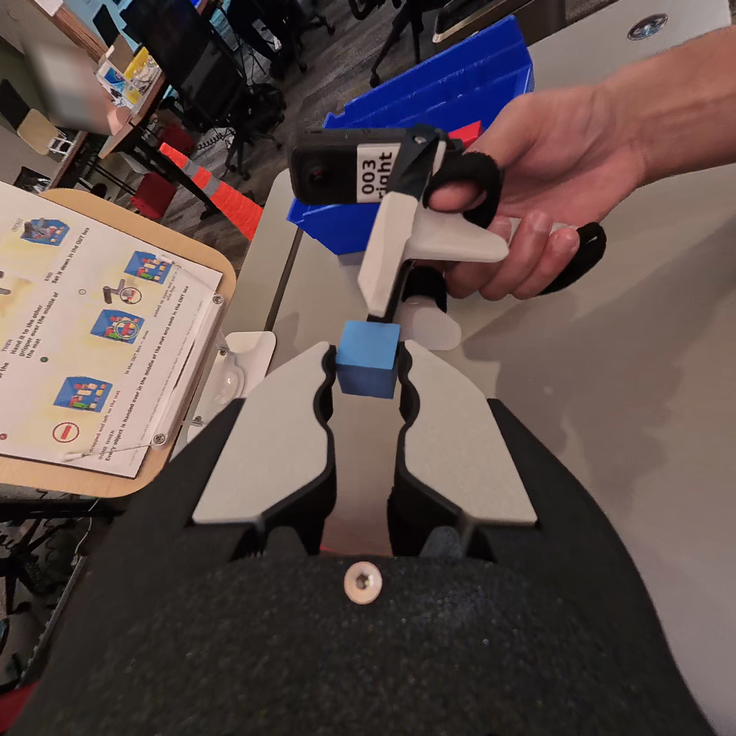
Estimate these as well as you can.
How far is the surface at (21, 661) from me, looking through this camera, in metres?
1.93 meters
How far is the surface at (312, 21) from me, looking through this camera, in metres?
2.88 meters
How far is the surface at (184, 135) from me, looking through this camera, in metres?
3.78 meters
How far is the surface at (446, 31) from me, looking through this camera, in metres?
1.18 meters
